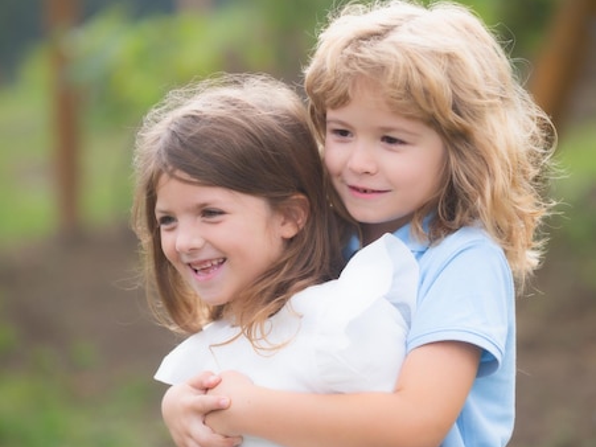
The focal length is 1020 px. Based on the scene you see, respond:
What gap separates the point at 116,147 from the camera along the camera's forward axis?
11.0 meters

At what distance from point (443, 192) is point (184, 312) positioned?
64cm

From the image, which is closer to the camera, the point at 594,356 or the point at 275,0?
the point at 594,356

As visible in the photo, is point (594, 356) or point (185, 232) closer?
point (185, 232)

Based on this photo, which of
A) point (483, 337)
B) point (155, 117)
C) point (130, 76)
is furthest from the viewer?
point (130, 76)

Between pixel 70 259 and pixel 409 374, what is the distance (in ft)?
20.0

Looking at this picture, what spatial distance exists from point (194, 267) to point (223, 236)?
10 centimetres

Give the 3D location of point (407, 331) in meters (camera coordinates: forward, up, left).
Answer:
(1.80, -0.19, -0.19)

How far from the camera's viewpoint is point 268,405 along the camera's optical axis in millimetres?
1769

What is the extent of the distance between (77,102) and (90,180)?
234 cm

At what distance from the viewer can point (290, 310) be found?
1871mm

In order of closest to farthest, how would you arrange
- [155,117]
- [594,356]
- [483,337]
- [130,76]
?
[483,337] < [155,117] < [594,356] < [130,76]

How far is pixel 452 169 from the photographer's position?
73.5 inches

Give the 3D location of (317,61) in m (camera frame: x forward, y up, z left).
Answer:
(1.94, 0.31, -0.04)

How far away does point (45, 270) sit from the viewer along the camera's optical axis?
735 centimetres

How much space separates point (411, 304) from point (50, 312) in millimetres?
5157

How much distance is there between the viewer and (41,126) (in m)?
12.3

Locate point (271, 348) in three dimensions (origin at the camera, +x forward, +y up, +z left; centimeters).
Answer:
(184, -22, 5)

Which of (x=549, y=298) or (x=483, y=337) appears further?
(x=549, y=298)

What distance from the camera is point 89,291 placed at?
696 cm

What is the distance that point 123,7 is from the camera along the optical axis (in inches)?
449

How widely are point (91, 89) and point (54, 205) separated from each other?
114 cm

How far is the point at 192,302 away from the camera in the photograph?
2.18 m
